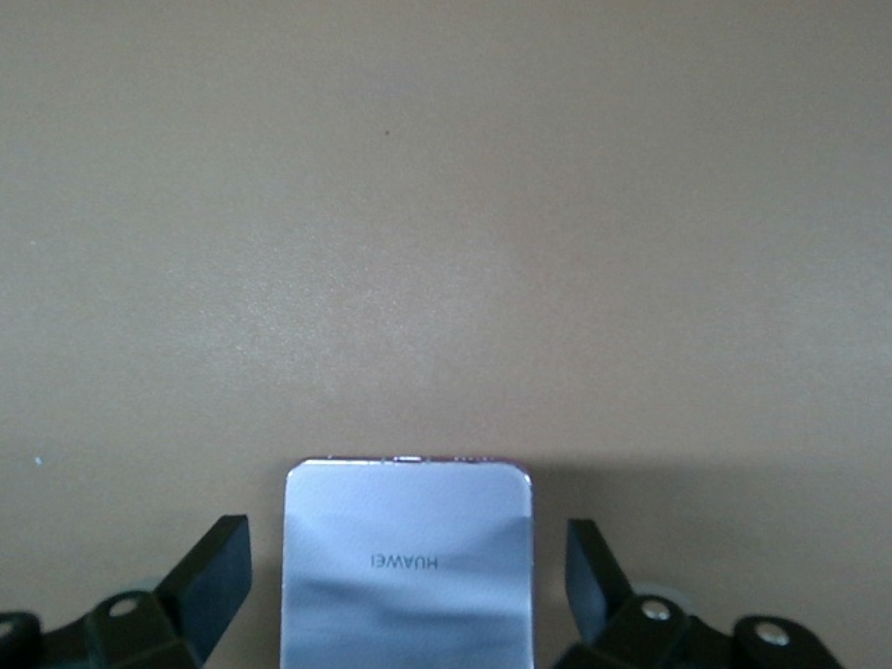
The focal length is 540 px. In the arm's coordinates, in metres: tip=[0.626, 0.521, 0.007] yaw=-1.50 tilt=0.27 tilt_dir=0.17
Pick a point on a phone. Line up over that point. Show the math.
Phone: pixel (407, 558)
Spot straight below the gripper: (413, 532)
Offset right in the picture ≈ -0.001 m
Offset up in the picture ≈ -0.006 m
Picture right, in the arm's axes = (cos(yaw), sin(yaw)) = (cos(-1.50), sin(-1.50)) = (0.071, -0.997)
Picture up, in the arm's axes = (-sin(yaw), cos(yaw)) = (0.997, 0.071)
Move = offset right × picture right + offset up × picture up = -0.001 × (0.071, -0.997) + (-0.006) × (0.997, 0.071) = (-0.006, 0.001) m
New position = tip + move = (0.626, 0.521) + (-0.006, 0.001) = (0.620, 0.522) m
Distance to move = √((-0.006)² + 0.001²) = 0.006 m
Lined up before the move (within 0.02 m)? 0.006 < 0.02, so yes
